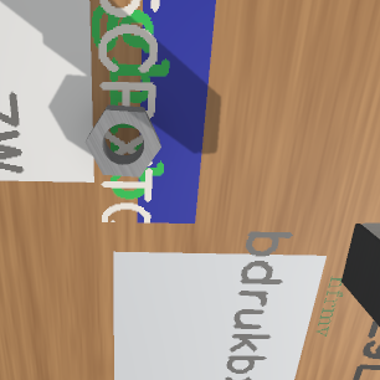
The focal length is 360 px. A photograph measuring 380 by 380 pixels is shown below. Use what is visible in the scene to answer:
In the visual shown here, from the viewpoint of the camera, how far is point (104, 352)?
14.3cm

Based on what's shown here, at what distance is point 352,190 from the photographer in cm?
13.0

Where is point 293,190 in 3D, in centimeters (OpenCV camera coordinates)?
(3.4, 0.0, 12.7)

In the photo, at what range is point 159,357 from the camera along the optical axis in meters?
0.148

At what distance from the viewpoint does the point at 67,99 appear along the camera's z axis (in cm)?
10.5

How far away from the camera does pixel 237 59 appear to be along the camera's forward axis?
10.9 cm

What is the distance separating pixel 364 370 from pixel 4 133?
0.561ft

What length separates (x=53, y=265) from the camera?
12.5 cm

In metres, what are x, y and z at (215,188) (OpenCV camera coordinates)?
(0.008, -0.001, 0.123)

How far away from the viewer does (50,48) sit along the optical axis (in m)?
0.099

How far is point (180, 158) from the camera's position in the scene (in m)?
0.117

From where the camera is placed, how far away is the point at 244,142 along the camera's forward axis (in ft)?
0.389

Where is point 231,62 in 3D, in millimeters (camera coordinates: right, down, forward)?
(12, -37, 109)
